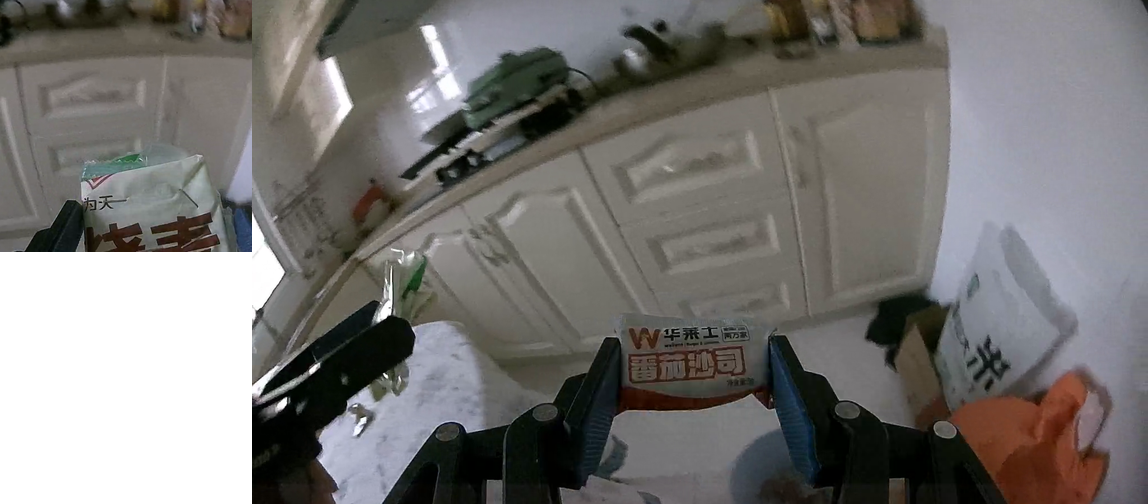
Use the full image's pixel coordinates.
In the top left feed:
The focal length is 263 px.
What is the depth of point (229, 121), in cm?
97.1
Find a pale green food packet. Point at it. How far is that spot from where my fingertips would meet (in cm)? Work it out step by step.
Where the fingertips would meet: pixel (161, 213), depth ≈ 13.1 cm
Pale green food packet: pixel (154, 224), depth ≈ 11.9 cm
Ahead = object depth - fingertip depth = 11.9 - 13.1 = -1.2 cm
Right of the fingertips ≈ -0.3 cm
Down from the fingertips ≈ 0.2 cm
Distance = √(ahead² + right² + down²) = √((-1.2)² + (-0.3)² + 0.2²) = 1.3 cm
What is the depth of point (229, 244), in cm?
11.5
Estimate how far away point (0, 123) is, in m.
0.65
